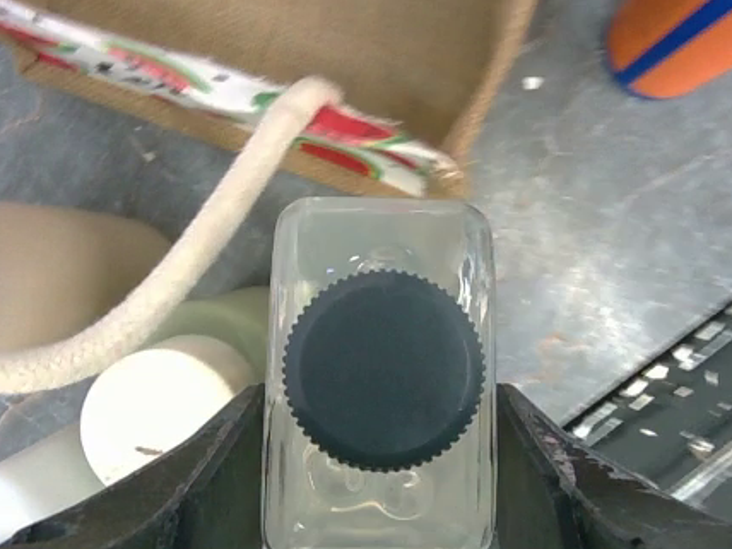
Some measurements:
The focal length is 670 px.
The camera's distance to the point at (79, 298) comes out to 0.239 m.
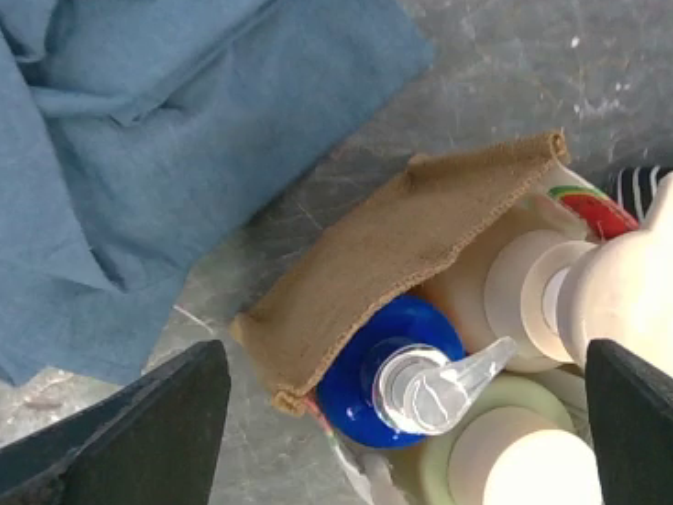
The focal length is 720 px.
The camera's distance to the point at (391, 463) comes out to 0.292 m.
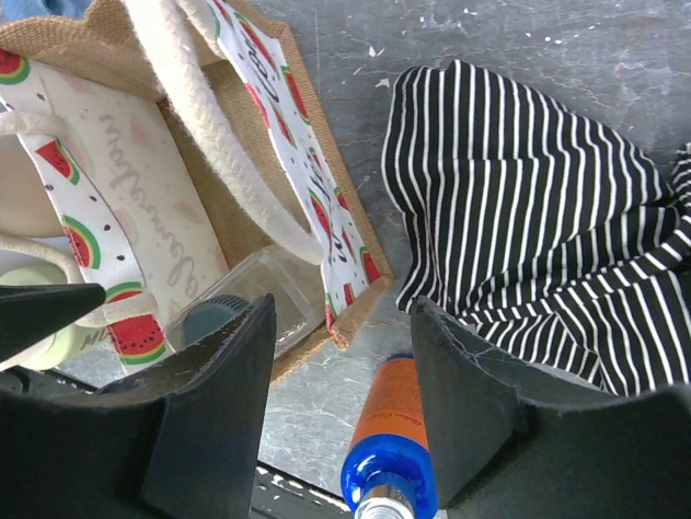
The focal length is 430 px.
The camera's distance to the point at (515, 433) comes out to 0.058 m.
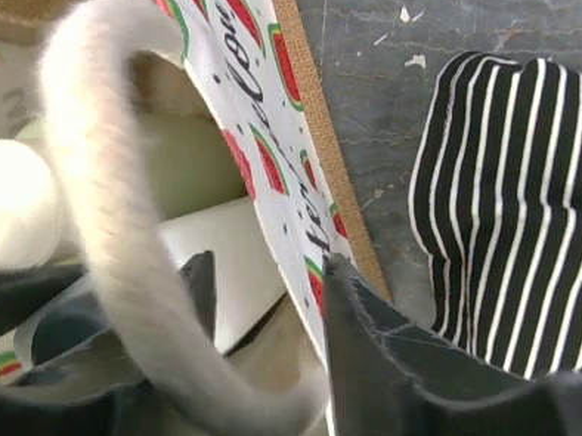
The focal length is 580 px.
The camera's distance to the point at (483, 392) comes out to 0.066 m.
